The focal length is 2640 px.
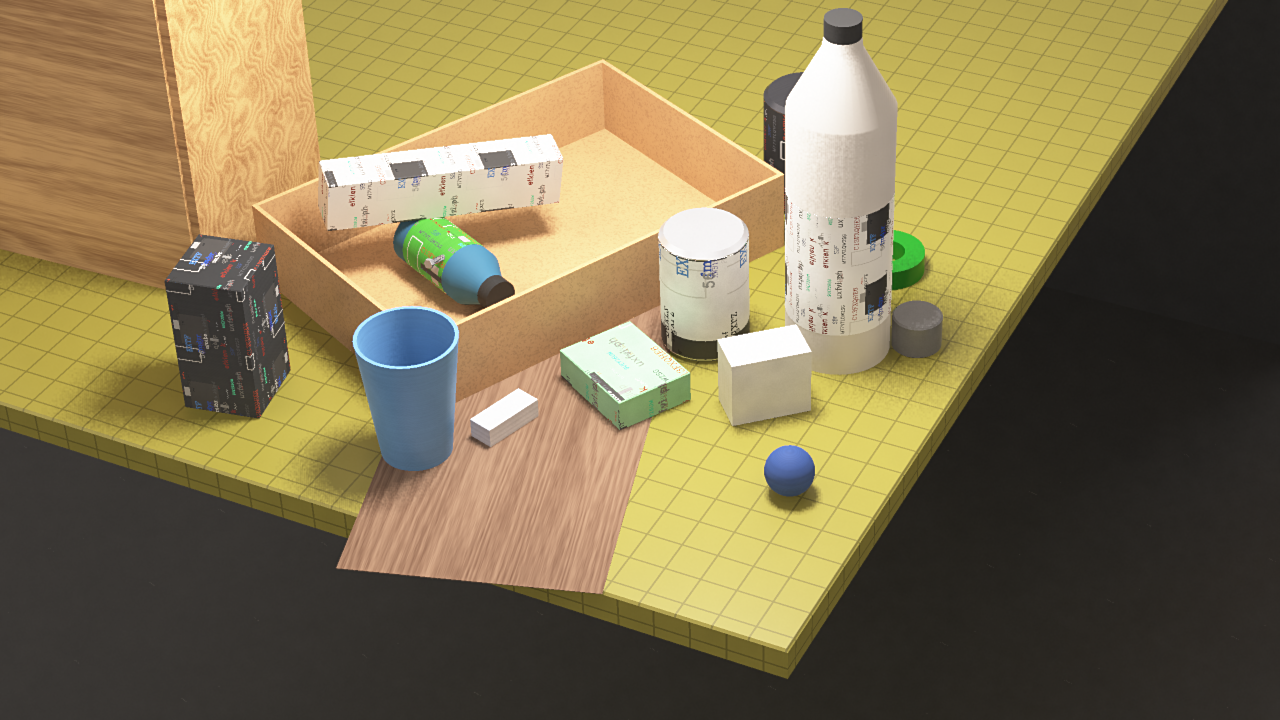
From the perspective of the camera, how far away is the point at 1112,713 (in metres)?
3.125

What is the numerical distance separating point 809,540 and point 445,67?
2.603 feet

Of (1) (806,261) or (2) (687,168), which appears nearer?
(1) (806,261)

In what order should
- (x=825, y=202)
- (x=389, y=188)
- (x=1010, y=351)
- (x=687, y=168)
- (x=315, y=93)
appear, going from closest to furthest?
(x=825, y=202) → (x=389, y=188) → (x=687, y=168) → (x=315, y=93) → (x=1010, y=351)

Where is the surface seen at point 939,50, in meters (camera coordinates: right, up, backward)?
(0.295, 0.305, -2.602)

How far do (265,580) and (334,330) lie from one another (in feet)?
3.879

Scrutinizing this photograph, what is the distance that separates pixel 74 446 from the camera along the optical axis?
2.173 m

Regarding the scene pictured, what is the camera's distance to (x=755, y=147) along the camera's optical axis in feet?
8.099

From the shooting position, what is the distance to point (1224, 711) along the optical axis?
3.122 metres

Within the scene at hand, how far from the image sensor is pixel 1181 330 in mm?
3732

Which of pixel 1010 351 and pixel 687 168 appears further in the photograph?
pixel 1010 351

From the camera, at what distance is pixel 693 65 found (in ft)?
8.506

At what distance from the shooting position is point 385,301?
228.0 centimetres

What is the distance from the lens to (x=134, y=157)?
223.3 cm

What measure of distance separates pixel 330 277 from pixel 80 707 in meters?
1.173

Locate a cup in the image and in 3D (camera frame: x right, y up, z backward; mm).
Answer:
(410, 383), at (-176, -18, -2032)

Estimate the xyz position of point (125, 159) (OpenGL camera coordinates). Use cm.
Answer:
(-43.6, 17.0, -223.9)

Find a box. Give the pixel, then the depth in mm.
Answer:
(228, 325), 2106 mm

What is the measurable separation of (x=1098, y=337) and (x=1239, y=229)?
0.822ft
